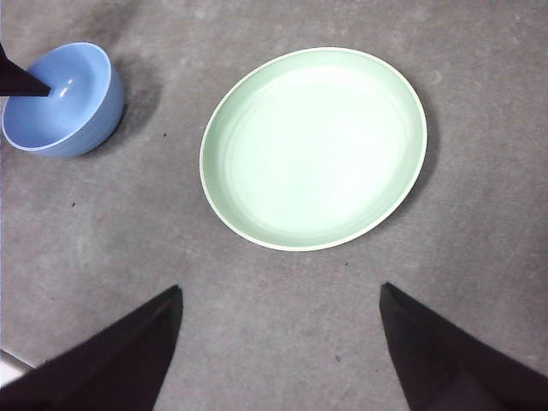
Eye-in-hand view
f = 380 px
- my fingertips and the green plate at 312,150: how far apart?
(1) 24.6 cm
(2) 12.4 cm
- 1
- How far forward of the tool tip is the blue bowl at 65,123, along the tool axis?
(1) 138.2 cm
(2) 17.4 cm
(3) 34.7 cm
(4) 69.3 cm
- 3
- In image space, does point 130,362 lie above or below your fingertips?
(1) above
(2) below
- 2
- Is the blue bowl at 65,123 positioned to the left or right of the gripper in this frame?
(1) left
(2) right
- 1
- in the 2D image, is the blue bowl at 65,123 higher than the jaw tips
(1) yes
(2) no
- 1
